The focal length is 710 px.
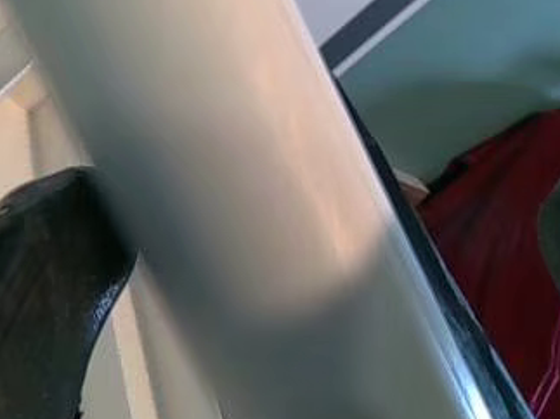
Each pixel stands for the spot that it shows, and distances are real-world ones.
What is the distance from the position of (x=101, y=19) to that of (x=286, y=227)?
0.102 feet

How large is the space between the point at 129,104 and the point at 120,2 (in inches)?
0.45

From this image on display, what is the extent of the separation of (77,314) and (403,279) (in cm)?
3.8

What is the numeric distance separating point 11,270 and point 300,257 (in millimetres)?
30

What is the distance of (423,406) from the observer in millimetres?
84

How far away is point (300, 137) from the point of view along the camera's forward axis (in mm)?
78

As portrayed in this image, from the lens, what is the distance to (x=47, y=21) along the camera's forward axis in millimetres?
80

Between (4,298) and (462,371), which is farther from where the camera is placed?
(462,371)

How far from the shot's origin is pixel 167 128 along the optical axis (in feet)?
0.259

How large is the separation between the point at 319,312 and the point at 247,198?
0.015 meters

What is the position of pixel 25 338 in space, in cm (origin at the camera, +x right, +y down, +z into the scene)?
(-2.4, 1.2, 6.8)

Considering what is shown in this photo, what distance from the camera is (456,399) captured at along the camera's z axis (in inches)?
3.41

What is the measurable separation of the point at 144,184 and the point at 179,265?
10 mm

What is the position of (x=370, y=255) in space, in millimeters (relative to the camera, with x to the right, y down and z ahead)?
(10, 5, 82)

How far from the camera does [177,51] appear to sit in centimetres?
7.7

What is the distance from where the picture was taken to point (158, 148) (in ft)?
0.261

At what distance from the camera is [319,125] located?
0.259 feet

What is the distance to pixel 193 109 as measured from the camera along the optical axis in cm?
7.8

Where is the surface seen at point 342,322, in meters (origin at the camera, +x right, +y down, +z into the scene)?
(0.007, 0.013, 0.080)
